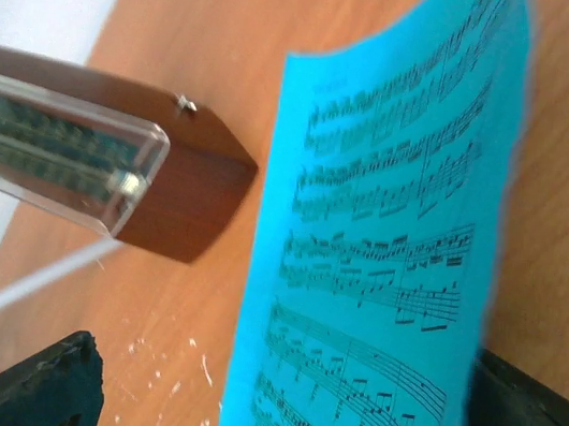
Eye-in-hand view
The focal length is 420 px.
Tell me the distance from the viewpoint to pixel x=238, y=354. About 10.2 inches.
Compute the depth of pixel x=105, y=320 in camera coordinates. The depth is 14.6 inches.
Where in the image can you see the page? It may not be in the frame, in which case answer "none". x=379, y=280
